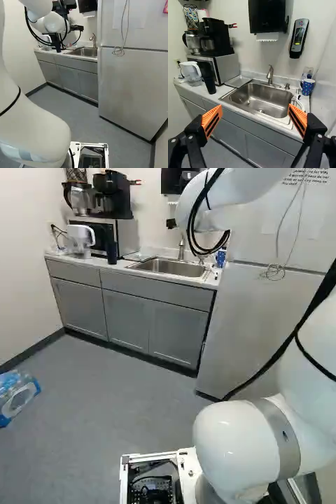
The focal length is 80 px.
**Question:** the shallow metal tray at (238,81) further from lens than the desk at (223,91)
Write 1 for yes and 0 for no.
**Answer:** 1

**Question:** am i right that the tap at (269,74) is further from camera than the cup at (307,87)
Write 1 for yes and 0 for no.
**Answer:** 1

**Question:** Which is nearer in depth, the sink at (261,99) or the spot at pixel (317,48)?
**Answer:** spot at pixel (317,48)

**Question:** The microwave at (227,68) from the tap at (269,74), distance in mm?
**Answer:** 490

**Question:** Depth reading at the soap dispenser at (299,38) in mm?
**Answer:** 664

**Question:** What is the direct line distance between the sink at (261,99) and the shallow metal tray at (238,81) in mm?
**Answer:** 363

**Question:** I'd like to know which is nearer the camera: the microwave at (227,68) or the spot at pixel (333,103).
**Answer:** spot at pixel (333,103)

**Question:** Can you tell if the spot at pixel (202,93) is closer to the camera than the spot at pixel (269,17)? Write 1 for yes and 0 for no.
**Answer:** 0

